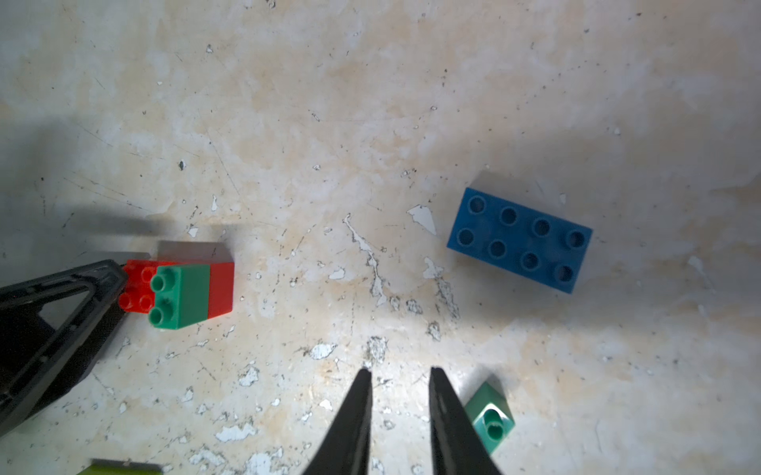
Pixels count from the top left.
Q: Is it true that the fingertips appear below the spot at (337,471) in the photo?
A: no
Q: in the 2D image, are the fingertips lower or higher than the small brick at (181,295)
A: lower
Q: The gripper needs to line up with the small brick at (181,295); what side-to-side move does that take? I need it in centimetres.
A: left 11.5 centimetres
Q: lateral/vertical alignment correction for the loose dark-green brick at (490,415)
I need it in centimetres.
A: right 4.8 centimetres, down 4.9 centimetres
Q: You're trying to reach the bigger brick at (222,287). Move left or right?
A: left
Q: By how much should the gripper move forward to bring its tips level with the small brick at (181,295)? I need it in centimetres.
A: 5.0 centimetres
